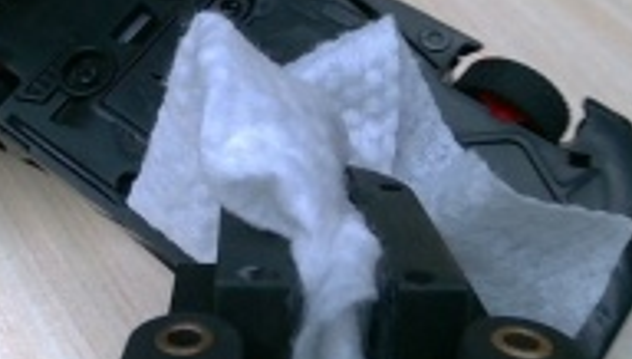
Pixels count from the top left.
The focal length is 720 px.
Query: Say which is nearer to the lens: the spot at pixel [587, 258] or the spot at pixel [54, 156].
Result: the spot at pixel [587, 258]
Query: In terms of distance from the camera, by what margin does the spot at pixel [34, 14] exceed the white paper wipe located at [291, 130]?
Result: about 5.8 cm
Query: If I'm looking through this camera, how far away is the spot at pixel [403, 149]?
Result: about 10.2 cm
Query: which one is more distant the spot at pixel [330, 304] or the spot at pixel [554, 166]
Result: the spot at pixel [554, 166]
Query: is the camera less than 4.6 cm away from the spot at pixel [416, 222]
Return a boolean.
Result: false
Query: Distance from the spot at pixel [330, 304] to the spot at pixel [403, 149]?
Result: about 2.9 cm
